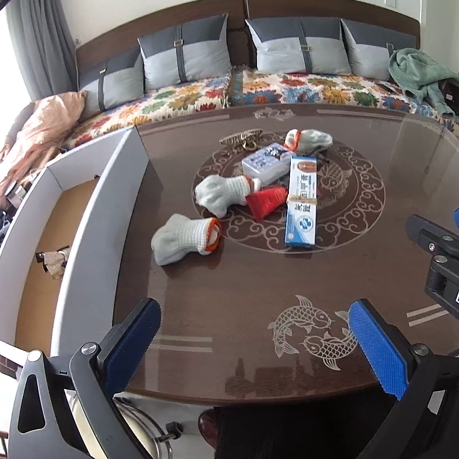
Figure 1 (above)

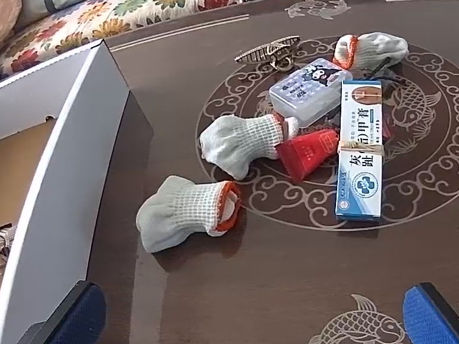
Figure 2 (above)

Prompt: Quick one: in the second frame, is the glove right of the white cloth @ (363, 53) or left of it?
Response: left

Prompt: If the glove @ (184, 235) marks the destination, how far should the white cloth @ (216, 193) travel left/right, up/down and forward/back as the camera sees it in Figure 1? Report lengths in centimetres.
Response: 4.1 to the left, 6.3 down, 3.4 back

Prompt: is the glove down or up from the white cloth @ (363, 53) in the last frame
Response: down

